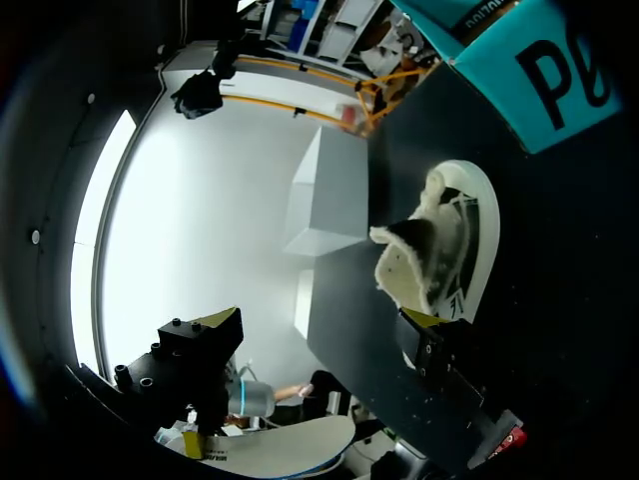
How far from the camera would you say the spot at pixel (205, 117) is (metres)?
1.636 m
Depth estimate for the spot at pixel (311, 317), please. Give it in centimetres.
78.5 cm
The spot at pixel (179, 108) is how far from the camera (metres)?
1.110 m
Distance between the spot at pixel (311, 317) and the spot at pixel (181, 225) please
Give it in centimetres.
133.2 cm
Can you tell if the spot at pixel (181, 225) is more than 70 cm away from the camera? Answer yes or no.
yes
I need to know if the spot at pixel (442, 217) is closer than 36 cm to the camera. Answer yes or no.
yes
